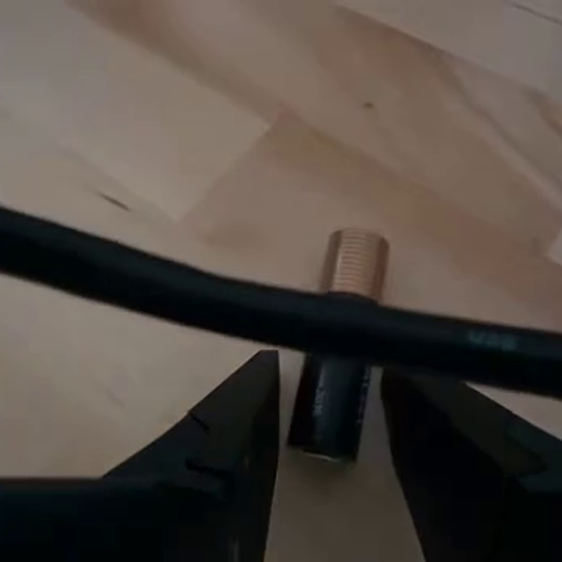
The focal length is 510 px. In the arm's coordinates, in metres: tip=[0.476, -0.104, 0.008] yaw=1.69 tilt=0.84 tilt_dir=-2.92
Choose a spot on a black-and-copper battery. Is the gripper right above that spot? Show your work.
Black-and-copper battery: pixel (331, 398)
Where the gripper would land: (328, 373)
Error right in the picture ≈ 0.001 m
Error up in the picture ≈ -0.007 m
Picture right, in the arm's axes = (cos(yaw), sin(yaw)) = (cos(1.69), sin(1.69)) = (-0.119, 0.993)
Picture up, in the arm's axes = (-sin(yaw), cos(yaw)) = (-0.993, -0.119)
Move = error right × picture right + error up × picture up = 0.001 × (-0.119, 0.993) + (-0.007) × (-0.993, -0.119) = (0.007, 0.002) m
Target = tip + move = (0.476, -0.104) + (0.007, 0.002) = (0.483, -0.102) m
Length of the move = √(0.007² + 0.002²) = 0.007 m
Lined up (within 0.02 m)? 0.007 < 0.02, so yes
